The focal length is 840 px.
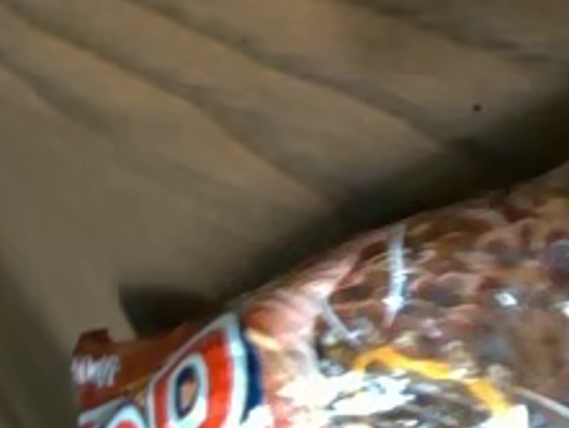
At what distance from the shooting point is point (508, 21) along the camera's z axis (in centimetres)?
9.2

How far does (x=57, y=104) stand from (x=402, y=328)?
0.114 metres

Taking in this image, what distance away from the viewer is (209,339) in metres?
0.133

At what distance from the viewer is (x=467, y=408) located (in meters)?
0.098

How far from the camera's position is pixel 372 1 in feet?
0.348

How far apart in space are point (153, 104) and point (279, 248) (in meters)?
0.037

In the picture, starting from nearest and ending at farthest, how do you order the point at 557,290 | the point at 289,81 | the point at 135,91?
1. the point at 557,290
2. the point at 289,81
3. the point at 135,91

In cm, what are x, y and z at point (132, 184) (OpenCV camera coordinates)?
(-3.1, -0.6, 17.9)

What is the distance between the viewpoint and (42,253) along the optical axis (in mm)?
240

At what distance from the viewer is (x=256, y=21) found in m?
0.125

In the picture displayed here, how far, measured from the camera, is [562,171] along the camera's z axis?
0.297 ft

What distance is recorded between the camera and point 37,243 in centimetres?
23.9

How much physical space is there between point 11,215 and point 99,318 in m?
0.042

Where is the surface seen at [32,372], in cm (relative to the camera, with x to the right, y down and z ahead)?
(-8.9, 5.6, 30.7)

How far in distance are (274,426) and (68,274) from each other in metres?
0.127

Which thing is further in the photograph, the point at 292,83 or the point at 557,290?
the point at 292,83

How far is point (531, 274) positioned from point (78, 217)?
143 mm

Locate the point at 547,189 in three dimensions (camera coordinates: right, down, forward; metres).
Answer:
(0.029, -0.003, 0.089)

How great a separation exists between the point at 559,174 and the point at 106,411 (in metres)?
0.108

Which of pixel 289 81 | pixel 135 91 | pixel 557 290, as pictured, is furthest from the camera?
pixel 135 91

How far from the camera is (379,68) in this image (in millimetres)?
110

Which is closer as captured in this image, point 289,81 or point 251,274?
point 289,81
